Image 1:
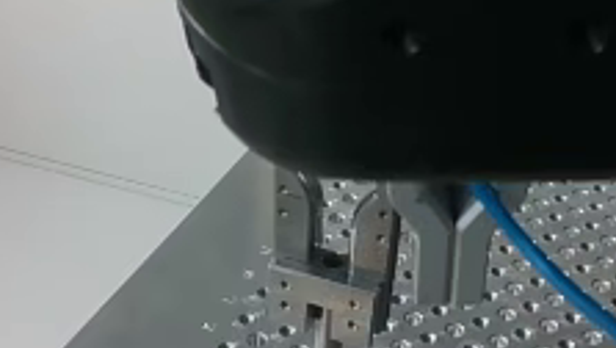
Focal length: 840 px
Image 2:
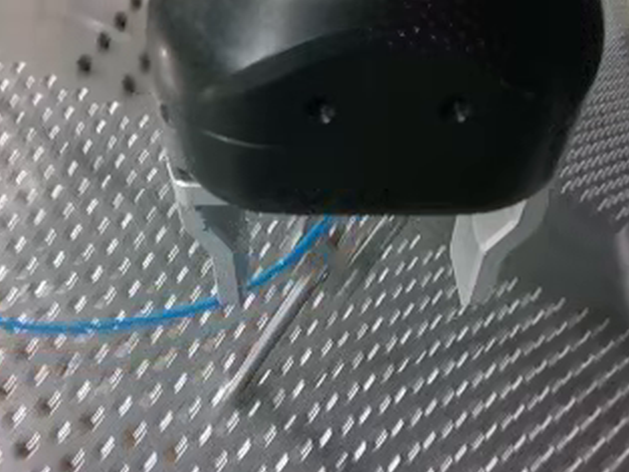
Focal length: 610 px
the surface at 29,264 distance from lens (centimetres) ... 31
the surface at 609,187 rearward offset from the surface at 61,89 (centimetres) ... 19
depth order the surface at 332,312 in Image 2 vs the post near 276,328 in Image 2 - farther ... surface at 332,312 in Image 2
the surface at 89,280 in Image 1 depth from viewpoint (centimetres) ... 145
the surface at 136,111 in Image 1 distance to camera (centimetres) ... 156
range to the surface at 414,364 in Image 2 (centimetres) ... 36
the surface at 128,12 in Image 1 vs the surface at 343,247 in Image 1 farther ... surface at 128,12 in Image 1
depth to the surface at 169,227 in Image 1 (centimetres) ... 158
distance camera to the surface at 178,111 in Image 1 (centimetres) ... 152
